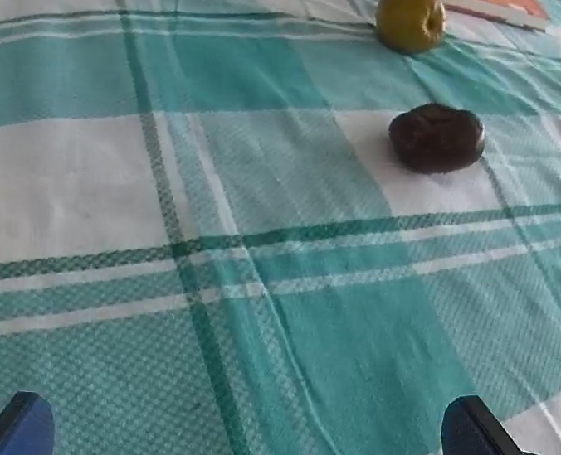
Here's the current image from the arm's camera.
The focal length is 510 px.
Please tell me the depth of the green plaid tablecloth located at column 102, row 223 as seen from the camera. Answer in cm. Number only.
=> 18.4
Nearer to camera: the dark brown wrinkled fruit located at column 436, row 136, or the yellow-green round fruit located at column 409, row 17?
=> dark brown wrinkled fruit
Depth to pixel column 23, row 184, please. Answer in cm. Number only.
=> 18.5
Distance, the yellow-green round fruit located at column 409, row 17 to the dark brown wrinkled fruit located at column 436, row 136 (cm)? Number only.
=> 11.7
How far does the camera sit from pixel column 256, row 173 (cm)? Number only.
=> 22.1
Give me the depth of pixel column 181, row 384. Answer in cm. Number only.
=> 15.4
